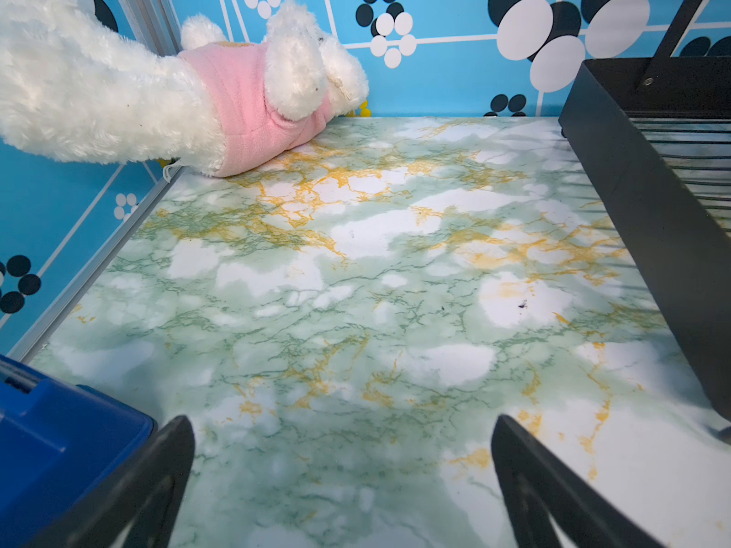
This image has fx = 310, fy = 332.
Q: how much do we shift the wrist sideways to center the fingers on the dish rack @ [642, 147]
A: 19 cm to the right
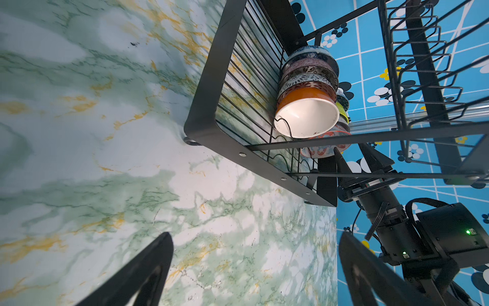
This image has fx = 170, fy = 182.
Q: how much do we shift the wrist sideways to center the fingers on the white bowl @ [311, 115]
A: 12 cm to the right
